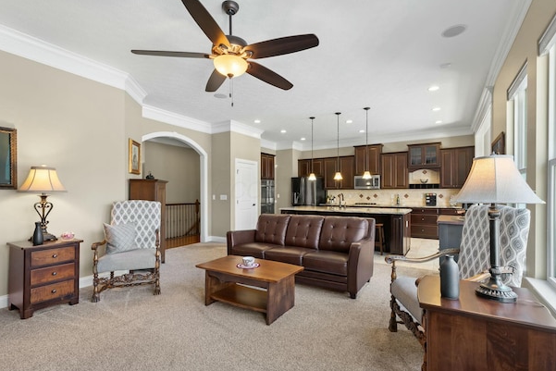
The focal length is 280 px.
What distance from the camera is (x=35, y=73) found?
126 inches

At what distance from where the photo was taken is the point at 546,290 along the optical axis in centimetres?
192

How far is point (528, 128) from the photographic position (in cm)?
234

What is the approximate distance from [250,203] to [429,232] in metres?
4.77

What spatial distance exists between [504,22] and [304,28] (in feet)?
6.49

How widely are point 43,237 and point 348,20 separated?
12.7 feet

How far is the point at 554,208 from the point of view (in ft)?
6.76

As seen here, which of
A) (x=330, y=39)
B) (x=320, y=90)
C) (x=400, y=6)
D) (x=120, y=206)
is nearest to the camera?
(x=400, y=6)

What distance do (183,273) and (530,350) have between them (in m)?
4.03

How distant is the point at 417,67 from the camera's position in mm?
3844

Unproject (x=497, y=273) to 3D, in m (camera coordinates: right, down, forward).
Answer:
(1.15, 0.46, 1.49)

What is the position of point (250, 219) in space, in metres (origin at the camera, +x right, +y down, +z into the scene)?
(-0.75, 0.92, 7.48)

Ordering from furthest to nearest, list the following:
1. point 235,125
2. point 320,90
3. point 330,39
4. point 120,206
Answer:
point 235,125 > point 320,90 > point 120,206 > point 330,39

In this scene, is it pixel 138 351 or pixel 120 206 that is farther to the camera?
pixel 120 206

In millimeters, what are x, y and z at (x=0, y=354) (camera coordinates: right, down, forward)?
(-2146, 1309, 2114)

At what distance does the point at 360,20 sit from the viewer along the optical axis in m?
2.80

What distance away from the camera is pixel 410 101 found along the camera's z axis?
5.26 m

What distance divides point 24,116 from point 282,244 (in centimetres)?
360

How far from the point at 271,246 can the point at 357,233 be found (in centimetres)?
126

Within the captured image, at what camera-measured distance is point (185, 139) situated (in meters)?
6.33

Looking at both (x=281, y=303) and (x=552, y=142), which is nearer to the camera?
(x=552, y=142)

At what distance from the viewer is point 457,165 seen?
7.42m

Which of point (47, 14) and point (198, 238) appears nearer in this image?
point (47, 14)
